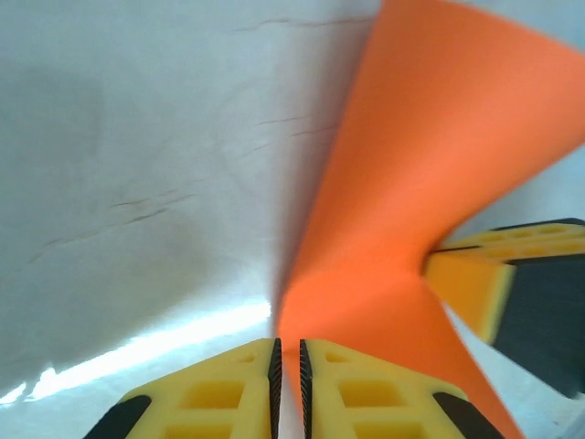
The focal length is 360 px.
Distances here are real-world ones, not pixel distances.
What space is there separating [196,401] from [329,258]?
0.068m

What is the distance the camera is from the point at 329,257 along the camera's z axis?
0.407 ft

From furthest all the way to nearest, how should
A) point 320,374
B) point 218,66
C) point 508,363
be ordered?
point 508,363, point 218,66, point 320,374

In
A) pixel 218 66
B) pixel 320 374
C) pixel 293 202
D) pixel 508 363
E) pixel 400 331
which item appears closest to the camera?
pixel 320 374

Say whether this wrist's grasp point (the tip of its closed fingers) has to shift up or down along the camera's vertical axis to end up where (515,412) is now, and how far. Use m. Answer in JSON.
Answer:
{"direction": "down", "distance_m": 0.125}

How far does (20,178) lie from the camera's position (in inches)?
2.98

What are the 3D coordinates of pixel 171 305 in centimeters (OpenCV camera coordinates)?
(-3.3, 2.4, 10.2)

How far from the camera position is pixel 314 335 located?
0.135 metres

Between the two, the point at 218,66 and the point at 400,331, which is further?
the point at 400,331

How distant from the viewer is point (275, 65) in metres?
0.103

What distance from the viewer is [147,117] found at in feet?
0.286

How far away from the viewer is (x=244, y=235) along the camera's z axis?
0.362 ft

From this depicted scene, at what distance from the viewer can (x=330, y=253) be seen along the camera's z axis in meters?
0.123

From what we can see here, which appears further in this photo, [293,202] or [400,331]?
[400,331]

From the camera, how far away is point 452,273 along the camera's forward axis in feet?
0.501

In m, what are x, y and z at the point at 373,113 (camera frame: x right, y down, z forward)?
(0.025, -0.031, 0.104)

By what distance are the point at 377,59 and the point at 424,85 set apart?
0.67 inches

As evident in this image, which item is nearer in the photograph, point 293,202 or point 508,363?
point 293,202

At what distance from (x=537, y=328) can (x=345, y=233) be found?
0.273ft

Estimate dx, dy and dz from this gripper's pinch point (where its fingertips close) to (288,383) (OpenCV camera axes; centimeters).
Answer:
(0.0, 2.6, 4.0)

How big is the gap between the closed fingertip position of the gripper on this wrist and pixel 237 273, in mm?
32

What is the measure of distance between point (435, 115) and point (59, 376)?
0.118m

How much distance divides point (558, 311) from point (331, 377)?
0.108 meters

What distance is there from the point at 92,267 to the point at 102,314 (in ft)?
0.043

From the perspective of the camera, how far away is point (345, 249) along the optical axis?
124 millimetres

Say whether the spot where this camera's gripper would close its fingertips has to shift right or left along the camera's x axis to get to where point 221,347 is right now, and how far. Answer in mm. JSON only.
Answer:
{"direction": "left", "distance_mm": 22}

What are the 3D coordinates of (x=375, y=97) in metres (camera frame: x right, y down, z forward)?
(0.025, -0.035, 0.103)
